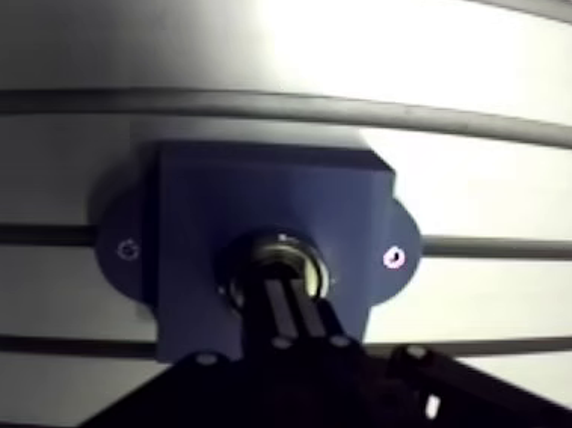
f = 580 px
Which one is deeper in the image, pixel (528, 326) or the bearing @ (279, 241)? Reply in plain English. Looking at the bearing @ (279, 241) and pixel (528, 326), the one further back is pixel (528, 326).
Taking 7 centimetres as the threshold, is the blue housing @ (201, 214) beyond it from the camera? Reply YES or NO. YES
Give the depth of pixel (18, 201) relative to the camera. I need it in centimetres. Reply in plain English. Measured from the camera, pixel (18, 201) is 18.9 centimetres away.
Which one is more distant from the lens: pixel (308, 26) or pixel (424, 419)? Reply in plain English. When pixel (308, 26) and pixel (424, 419) are compared by camera distance, the farther is pixel (308, 26).
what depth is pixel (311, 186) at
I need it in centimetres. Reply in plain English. The camera sees pixel (311, 186) at a depth of 18.2 centimetres.
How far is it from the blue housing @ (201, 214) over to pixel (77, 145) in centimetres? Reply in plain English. Pixel (77, 145) lies at a distance from the blue housing @ (201, 214) of about 5.1 centimetres.
